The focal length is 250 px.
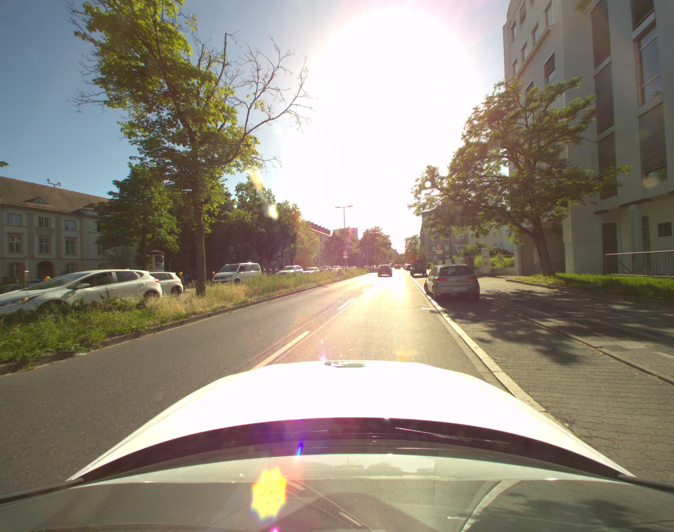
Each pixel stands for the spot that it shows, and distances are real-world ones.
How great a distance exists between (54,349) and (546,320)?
988 cm

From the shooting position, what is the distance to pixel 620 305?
6988 millimetres

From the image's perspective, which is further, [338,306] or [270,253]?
[270,253]

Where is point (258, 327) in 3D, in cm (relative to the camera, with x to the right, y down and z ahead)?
(-209, 156, 634)

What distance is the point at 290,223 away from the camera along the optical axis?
49250mm

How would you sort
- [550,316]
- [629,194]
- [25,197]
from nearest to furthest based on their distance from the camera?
1. [550,316]
2. [629,194]
3. [25,197]

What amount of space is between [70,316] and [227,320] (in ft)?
10.3

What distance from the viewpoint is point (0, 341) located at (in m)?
4.10

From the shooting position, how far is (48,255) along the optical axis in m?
42.1

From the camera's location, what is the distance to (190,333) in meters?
6.01

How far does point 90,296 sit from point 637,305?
611 inches

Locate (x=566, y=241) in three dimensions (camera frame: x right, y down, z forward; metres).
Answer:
(13.59, -1.38, 15.26)

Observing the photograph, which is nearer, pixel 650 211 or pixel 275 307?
pixel 275 307

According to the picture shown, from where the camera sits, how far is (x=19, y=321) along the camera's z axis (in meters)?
4.59

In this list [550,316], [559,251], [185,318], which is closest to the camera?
[550,316]

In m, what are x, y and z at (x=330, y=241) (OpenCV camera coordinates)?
(-3.41, -6.86, 77.78)

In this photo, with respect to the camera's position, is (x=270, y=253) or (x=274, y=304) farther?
(x=270, y=253)

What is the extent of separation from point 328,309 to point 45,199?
2524 inches

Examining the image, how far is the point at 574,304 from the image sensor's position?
7641 mm

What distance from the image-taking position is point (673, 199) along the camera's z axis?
11.5 m

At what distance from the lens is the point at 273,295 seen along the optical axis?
1198 cm

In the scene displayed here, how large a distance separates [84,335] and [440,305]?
9.73 metres

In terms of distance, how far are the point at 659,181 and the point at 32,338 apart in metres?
20.7
